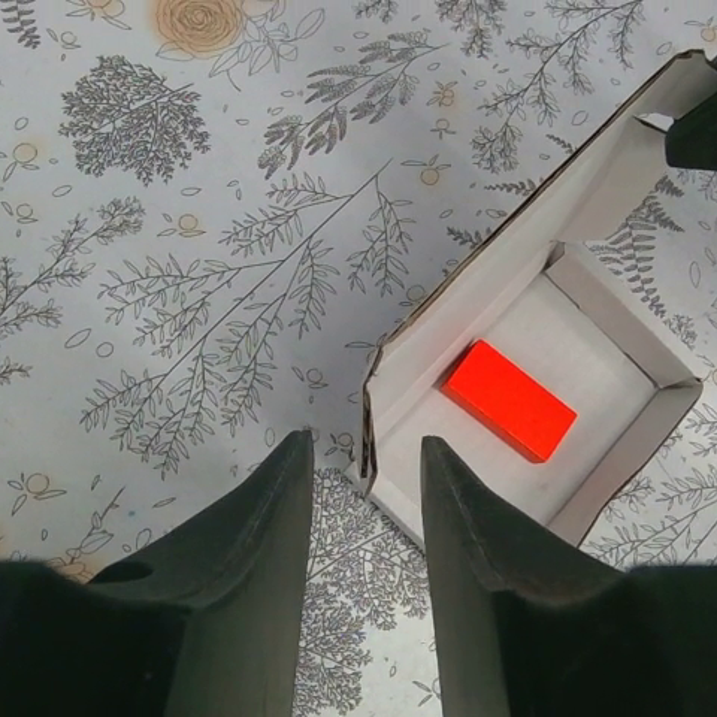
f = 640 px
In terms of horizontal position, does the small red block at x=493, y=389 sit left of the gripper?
No.
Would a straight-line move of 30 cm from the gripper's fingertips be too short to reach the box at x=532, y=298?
No.
